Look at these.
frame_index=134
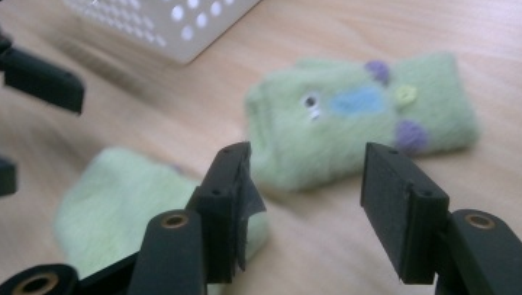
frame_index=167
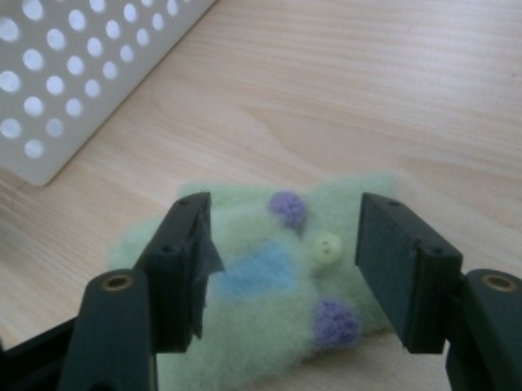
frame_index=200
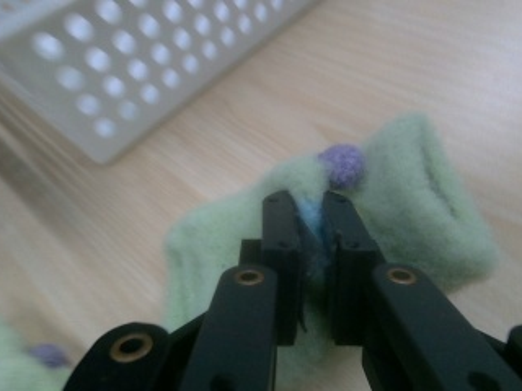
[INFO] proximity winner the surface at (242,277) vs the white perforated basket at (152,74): the surface at (242,277)
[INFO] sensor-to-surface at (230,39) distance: 21.0 centimetres
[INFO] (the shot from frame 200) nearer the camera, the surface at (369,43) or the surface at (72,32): the surface at (72,32)
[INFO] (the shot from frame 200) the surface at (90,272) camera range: 16.1 centimetres
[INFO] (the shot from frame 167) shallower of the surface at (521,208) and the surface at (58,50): the surface at (521,208)
